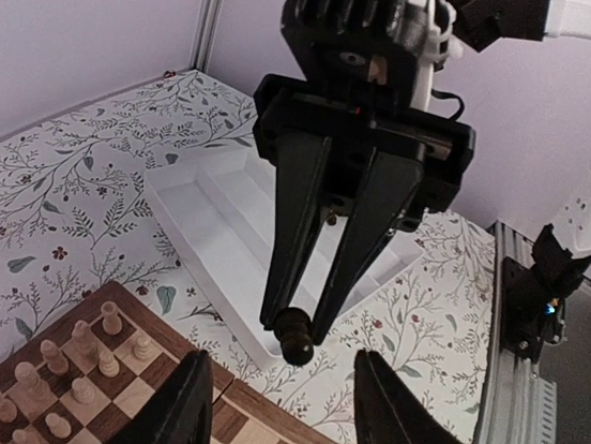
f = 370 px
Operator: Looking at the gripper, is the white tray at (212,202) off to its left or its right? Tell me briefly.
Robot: Left, as far as I can tell.
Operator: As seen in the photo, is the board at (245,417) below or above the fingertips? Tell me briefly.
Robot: The board at (245,417) appears below the fingertips in the photo.
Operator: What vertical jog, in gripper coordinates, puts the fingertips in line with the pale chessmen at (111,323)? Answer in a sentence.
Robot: In the gripper frame, the vertical correction needed to align with the pale chessmen at (111,323) is 12.9 centimeters down.
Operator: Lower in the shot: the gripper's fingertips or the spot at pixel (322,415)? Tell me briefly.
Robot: The spot at pixel (322,415) is lower in the shot.
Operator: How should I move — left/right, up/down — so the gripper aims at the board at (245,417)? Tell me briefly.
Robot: 2.9 centimeters left and 18.4 centimeters down in the gripper frame.
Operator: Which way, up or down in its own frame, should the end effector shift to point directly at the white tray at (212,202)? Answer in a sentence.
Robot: In the tool frame, the vertical direction toward the white tray at (212,202) is down.
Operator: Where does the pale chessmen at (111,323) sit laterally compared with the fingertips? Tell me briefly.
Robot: About 14.0 centimeters left.
